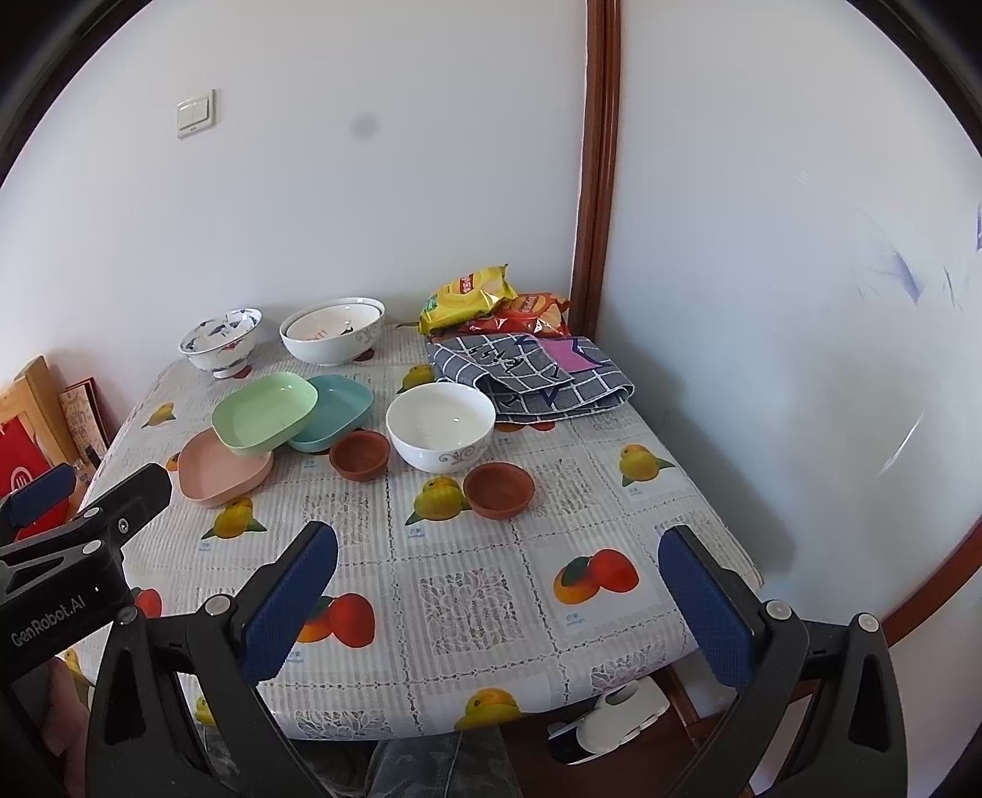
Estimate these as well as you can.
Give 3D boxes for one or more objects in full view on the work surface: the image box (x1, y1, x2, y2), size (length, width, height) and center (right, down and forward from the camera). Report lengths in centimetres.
brown clay bowl: [463, 462, 535, 521], [6.8, 6.7, 3.0], [0.6, 10.0, 38.1] cm
brown clay bowl: [328, 430, 390, 482], [7.0, 6.8, 2.7], [-15.0, 7.1, 41.6] cm

